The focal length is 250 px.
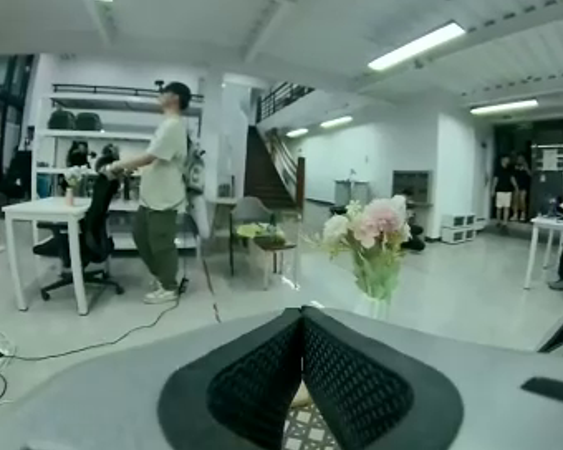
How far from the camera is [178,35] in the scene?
2648 millimetres

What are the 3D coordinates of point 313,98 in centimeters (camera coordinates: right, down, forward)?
(66.9, -265.0, 479.7)

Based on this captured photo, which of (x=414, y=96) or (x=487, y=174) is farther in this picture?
(x=487, y=174)

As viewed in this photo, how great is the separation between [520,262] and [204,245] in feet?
14.704

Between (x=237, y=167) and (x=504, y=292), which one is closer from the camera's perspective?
(x=504, y=292)

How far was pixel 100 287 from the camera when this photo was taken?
1.958m

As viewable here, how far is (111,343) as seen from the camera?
1.340 m

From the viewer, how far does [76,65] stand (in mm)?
5101

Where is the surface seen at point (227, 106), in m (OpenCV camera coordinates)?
(-1.344, -2.854, 5.613)

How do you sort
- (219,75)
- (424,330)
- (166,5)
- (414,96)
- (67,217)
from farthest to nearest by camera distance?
1. (414,96)
2. (219,75)
3. (166,5)
4. (424,330)
5. (67,217)

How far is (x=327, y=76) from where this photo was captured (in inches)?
141.91

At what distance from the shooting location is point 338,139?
5.690 meters

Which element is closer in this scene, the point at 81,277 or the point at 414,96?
the point at 81,277

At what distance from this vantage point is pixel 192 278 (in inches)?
94.51

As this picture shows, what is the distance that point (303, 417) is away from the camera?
38.2 cm

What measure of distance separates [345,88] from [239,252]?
3.154 meters

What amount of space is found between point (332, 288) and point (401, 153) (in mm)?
3417

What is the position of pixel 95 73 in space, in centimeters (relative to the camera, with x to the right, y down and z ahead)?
(-531.0, -402.4, 534.6)

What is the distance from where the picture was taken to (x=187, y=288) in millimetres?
2175

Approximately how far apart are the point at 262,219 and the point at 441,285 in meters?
2.093

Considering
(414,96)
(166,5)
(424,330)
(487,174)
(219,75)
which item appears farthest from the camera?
(487,174)

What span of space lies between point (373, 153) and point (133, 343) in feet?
16.675

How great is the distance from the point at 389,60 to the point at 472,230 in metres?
3.805
